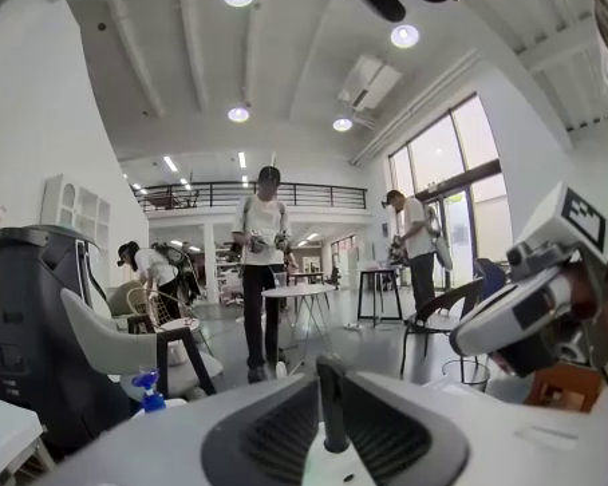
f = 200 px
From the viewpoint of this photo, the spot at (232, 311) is 4.20 m away.
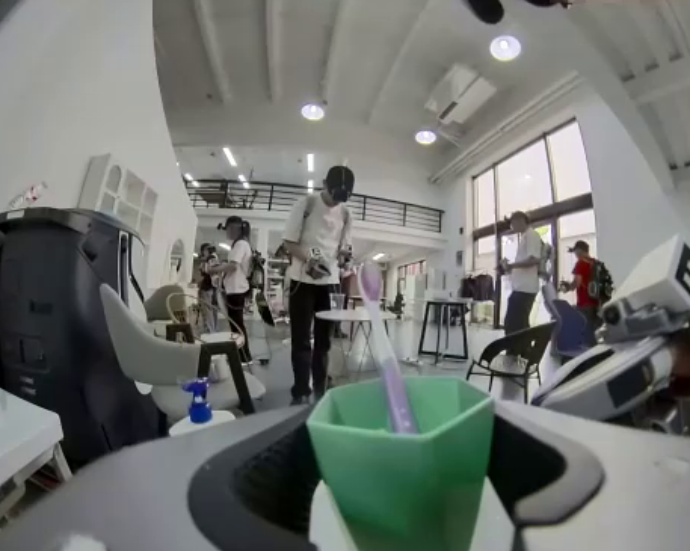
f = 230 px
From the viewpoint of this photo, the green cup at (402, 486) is 0.06 m away.
